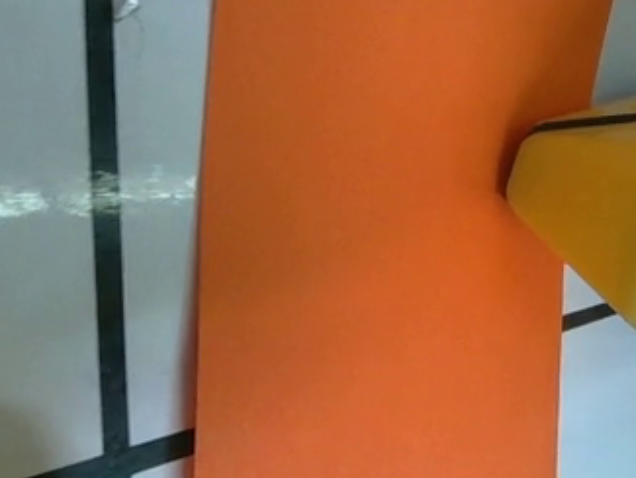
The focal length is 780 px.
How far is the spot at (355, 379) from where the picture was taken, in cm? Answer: 13.1
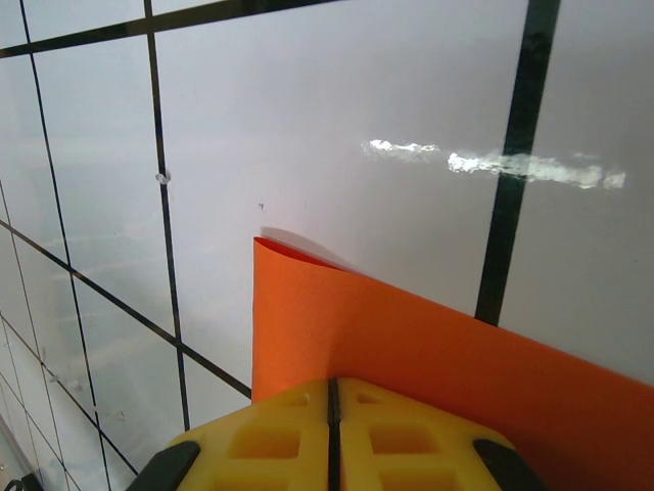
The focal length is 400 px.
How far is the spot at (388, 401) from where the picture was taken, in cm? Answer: 7.6
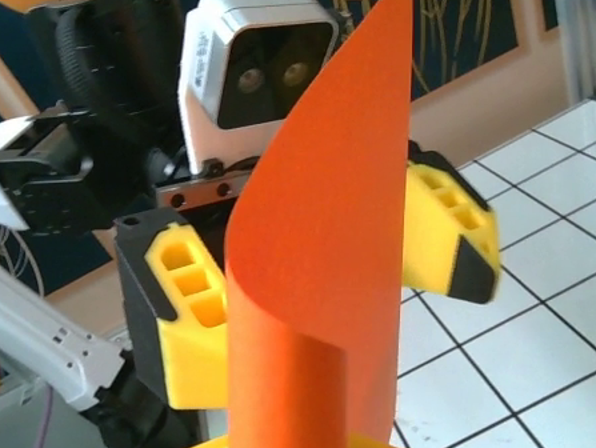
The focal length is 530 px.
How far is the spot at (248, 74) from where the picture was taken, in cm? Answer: 18.4
